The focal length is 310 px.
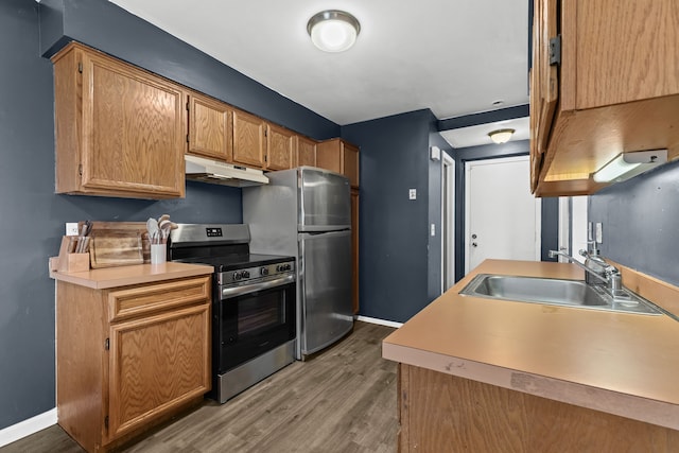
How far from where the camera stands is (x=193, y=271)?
1.89 m

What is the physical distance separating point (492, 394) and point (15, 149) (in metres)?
2.50

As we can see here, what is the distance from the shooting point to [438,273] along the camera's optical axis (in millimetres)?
3754

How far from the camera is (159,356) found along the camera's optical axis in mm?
1733

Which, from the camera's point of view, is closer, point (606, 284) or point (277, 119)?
point (606, 284)

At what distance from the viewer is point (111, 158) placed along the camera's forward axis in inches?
71.0

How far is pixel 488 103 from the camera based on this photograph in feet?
10.9

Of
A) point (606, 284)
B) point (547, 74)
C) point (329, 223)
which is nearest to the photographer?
point (547, 74)

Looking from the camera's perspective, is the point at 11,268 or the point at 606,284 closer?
the point at 606,284

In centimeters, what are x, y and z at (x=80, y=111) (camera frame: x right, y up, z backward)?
(-142, 63, -170)

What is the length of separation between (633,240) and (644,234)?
0.42 feet

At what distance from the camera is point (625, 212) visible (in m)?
1.40

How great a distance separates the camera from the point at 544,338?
2.60ft

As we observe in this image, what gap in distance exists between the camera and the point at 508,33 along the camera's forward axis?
2109mm

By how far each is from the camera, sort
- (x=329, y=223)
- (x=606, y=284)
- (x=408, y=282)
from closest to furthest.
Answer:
(x=606, y=284) < (x=329, y=223) < (x=408, y=282)

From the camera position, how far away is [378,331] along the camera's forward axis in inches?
134

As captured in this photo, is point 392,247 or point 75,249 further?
point 392,247

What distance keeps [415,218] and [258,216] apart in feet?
5.66

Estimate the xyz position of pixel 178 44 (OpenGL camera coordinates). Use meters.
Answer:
(-1.14, 1.29, -2.19)

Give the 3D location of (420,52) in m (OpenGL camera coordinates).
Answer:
(0.62, 1.32, -2.36)

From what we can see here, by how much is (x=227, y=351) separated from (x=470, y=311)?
1650 millimetres

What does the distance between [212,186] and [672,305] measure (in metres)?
2.79

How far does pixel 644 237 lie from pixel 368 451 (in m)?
1.59
